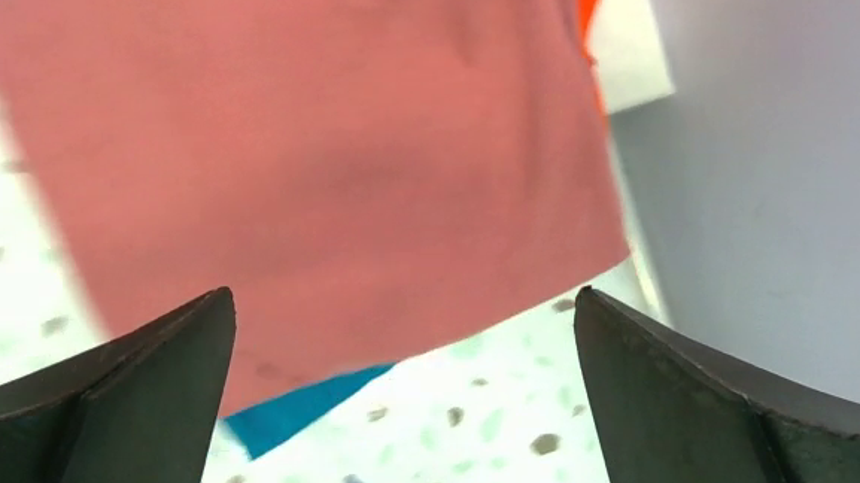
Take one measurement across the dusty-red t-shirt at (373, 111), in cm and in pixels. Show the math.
Physical span ≈ 25.2 cm
Edges: (52, 217), (580, 44)
Apparent span = √((580 − 52)² + (217 − 44)²) = 556 px
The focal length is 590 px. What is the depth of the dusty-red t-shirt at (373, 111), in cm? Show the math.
Depth = focal length × physical span / apparent span = 590 × 25.2 / 556 = 26.7 cm
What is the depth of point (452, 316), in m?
0.284
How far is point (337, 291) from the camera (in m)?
0.277
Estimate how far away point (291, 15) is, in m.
0.246
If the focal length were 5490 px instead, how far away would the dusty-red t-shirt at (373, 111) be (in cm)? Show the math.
Depth = focal length × physical span / apparent span = 5490 × 25.2 / 556 = 248.8 cm
